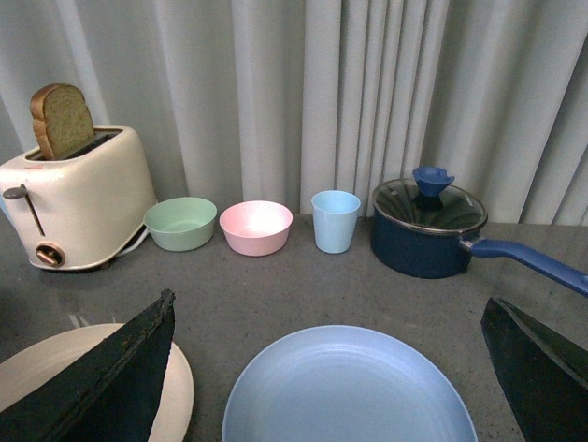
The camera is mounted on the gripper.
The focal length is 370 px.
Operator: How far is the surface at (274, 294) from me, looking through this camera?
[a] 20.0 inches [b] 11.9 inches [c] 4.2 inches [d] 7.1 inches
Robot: [a]
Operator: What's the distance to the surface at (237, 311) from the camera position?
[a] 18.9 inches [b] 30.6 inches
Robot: [a]
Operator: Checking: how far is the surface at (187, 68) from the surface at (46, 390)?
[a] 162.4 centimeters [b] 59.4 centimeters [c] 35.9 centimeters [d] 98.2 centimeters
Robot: [b]
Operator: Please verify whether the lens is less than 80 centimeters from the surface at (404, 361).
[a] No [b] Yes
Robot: [b]
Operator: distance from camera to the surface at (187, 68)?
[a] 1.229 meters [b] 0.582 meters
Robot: [b]
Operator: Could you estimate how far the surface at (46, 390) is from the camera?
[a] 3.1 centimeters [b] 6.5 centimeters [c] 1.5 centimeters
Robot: [b]
